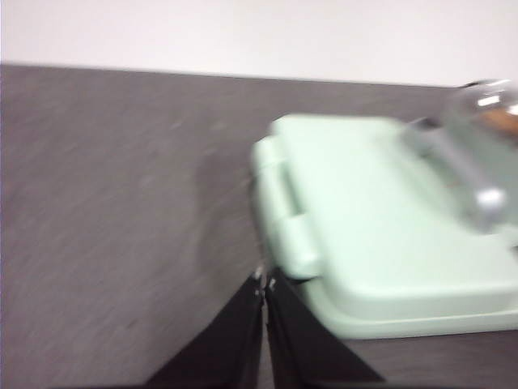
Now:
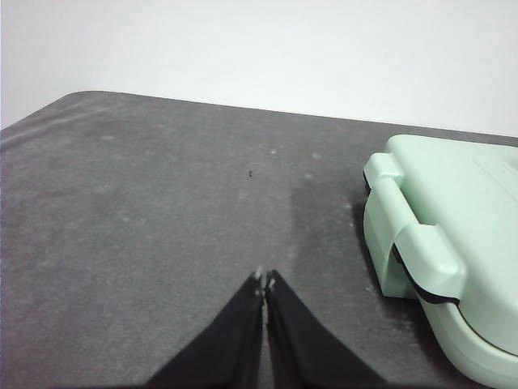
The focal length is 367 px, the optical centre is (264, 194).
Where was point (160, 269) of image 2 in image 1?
[71, 272]
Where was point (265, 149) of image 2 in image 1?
[166, 123]
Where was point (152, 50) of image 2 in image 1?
[30, 14]
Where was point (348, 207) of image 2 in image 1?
[247, 182]
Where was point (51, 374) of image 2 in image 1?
out of view
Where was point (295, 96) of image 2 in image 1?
[196, 57]
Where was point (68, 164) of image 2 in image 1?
out of view
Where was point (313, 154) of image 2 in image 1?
[215, 125]
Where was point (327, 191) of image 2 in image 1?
[228, 167]
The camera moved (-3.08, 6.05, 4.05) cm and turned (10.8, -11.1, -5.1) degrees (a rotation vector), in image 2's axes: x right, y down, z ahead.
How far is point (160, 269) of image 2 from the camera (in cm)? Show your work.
Same point in image 1: (71, 272)
Lens distortion: small
Without the rotation = (71, 272) rotated by (-10.8, 11.1, 5.1) degrees = (138, 324)
Parallax in y = 324 - 269 = 55 px
Pixels from centre = 324 - 194 = 130 px
Depth = (focal length × move down - pixels from centre × move ahead) / parallax = (367 × 6.05 - 130 × 4.05) / 55 = (2220.35 - 526.5) / 55 = 1693.85 / 55 = 30.8 cm
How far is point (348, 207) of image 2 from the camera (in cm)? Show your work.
Same point in image 1: (247, 182)
Lens distortion: small
Without the rotation = (247, 182) rotated by (-10.8, 11.1, 5.1) degrees = (317, 254)
Parallax in y = 254 - 207 = 47 px
Pixels from centre = 254 - 194 = 60 px
Depth = (focal length × move down - pixels from centre × move ahead) / parallax = (367 × 6.05 - 60 × 4.05) / 47 = (2220.35 - 243) / 47 = 1977.35 / 47 = 42.1 cm
